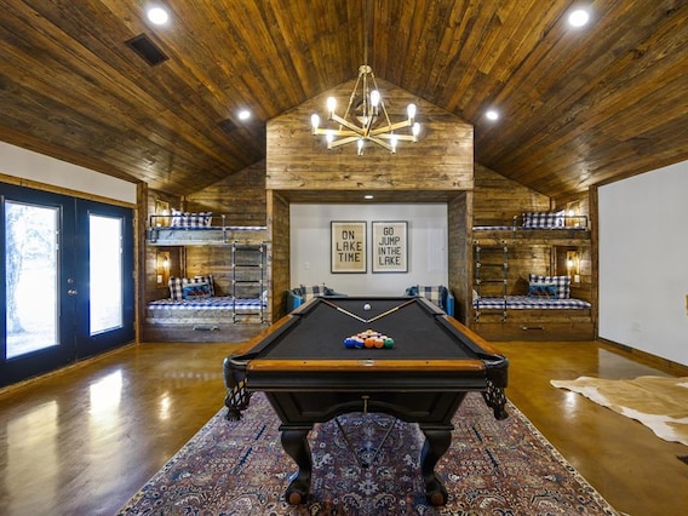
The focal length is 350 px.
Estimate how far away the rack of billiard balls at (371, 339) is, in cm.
202.9
